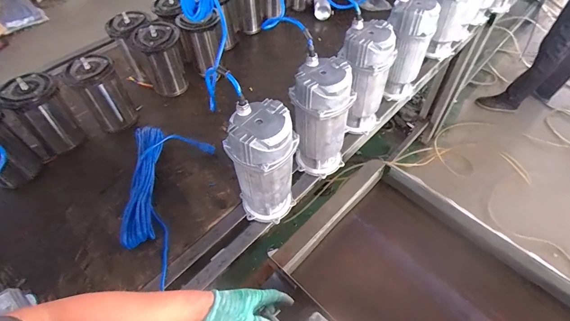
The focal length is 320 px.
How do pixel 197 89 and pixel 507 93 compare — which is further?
pixel 507 93

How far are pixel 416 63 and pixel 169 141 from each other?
2.552 ft

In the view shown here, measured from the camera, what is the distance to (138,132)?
0.957 m

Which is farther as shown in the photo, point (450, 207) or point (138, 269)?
point (450, 207)

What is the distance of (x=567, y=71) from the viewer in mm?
2176

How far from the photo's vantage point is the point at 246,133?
0.598 m

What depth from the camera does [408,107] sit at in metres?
2.022

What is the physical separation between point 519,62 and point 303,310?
254.3 centimetres

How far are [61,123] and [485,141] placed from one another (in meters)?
2.373

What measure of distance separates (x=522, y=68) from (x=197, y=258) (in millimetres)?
2588

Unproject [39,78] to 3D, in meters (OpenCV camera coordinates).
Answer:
(-0.655, -0.218, 0.864)

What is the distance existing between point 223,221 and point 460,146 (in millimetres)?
1932

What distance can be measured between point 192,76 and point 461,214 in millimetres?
941

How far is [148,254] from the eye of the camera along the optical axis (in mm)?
753

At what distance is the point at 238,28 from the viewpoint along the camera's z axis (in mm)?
1344

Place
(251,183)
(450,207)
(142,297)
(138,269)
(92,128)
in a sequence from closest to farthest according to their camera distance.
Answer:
1. (142,297)
2. (251,183)
3. (138,269)
4. (450,207)
5. (92,128)

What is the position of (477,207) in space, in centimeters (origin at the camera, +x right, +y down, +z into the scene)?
(92.0, 22.4, 154.2)

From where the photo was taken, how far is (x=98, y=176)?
36.73 inches

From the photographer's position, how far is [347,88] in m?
0.692

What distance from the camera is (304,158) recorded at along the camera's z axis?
0.890 metres

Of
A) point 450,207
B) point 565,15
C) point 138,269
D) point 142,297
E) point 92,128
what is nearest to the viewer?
point 142,297

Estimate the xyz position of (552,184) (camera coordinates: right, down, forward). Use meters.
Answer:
(1.662, 0.147, 2.007)
